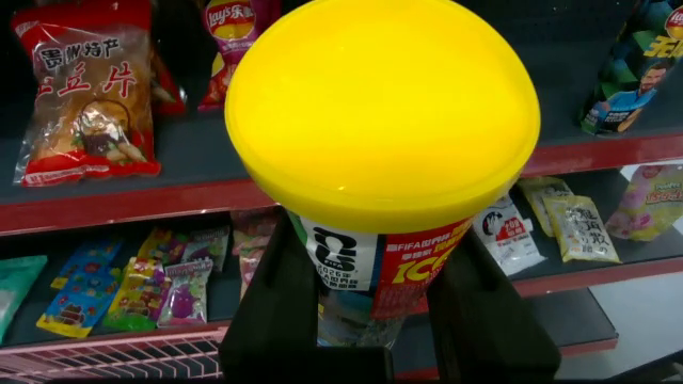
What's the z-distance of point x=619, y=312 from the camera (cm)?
Around 125.7cm

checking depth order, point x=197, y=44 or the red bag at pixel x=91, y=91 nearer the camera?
The red bag at pixel x=91, y=91

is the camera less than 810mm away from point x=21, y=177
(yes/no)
Yes

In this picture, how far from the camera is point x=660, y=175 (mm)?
Around 764mm

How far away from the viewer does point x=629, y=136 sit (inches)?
Around 18.2in

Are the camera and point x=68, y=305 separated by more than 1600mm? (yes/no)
No

